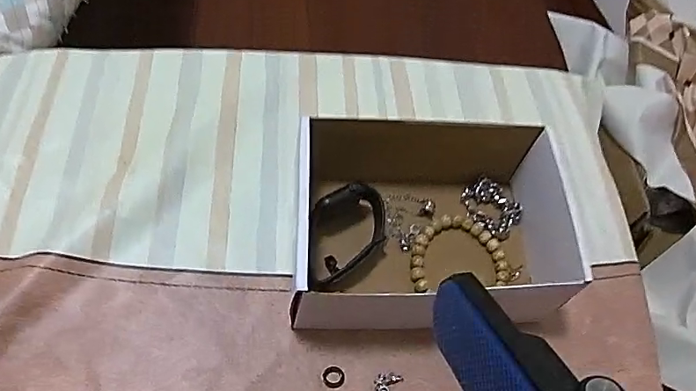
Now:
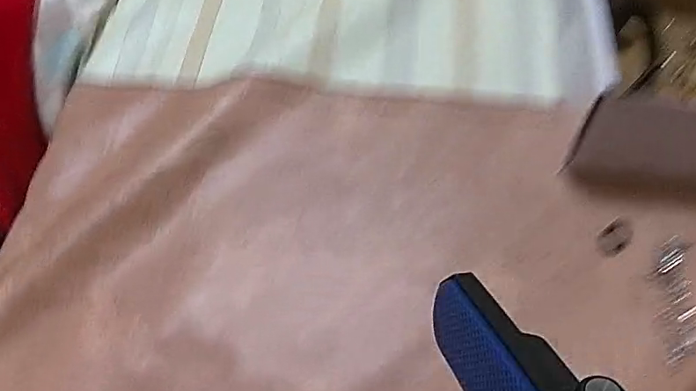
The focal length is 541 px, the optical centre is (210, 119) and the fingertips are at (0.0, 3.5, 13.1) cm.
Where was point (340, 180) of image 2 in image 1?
[119, 338]
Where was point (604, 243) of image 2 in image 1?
[326, 381]
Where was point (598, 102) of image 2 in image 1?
[298, 295]
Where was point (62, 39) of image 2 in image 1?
out of view
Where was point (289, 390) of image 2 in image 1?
out of view
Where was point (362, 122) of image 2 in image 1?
[134, 293]
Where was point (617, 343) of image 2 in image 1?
out of view
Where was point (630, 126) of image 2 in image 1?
[332, 307]
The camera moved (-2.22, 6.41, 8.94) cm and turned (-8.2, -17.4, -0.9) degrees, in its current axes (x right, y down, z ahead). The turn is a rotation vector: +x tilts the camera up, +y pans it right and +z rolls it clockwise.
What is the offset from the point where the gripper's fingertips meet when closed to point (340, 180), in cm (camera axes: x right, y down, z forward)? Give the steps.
In image 1: (119, 338)
Lens distortion: too large to triangulate
Depth by eye ≈ 25.4 cm
Right of the camera ≈ 6.3 cm
Down from the camera ≈ 3.0 cm
From the fingertips = (right, down, depth) − fingertips = (6.3, 3.0, 25.4) − (0.0, 3.5, 13.1) = (6.3, -0.5, 12.3) cm
Between the fingers? no
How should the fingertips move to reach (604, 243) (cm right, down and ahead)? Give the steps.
In image 1: (326, 381)
Lens distortion: too large to triangulate
Depth by eye ≈ 19.4 cm
Right of the camera ≈ 18.0 cm
Down from the camera ≈ 5.7 cm
From the fingertips = (right, down, depth) − fingertips = (18.0, 5.7, 19.4) − (0.0, 3.5, 13.1) = (18.0, 2.2, 6.3) cm
Between the fingers? no
